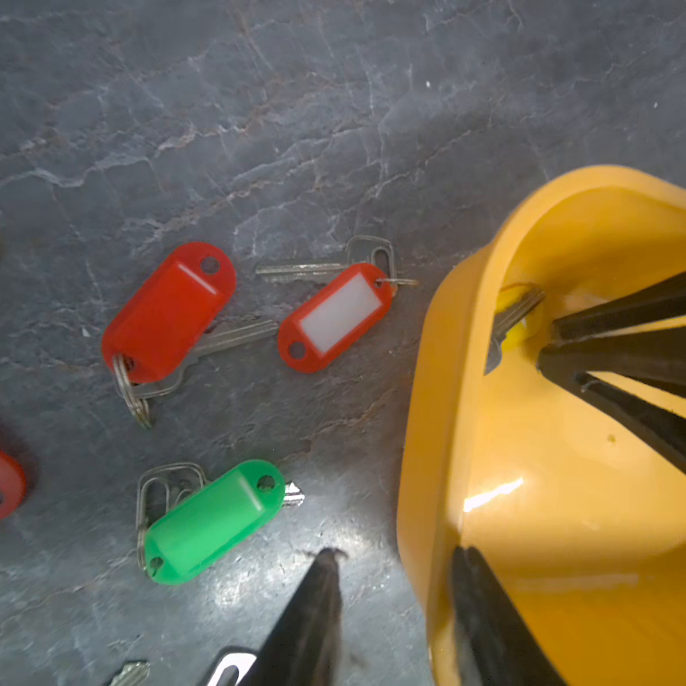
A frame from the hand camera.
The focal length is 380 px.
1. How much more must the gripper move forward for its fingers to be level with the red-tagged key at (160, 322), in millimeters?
52 mm
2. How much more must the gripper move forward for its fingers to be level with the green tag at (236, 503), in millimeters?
33 mm
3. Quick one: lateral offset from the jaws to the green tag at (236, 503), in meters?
0.055 m to the left
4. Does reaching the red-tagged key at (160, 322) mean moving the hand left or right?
left
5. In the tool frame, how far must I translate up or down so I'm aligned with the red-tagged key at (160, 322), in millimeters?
38 mm up
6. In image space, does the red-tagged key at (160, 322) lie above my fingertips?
yes
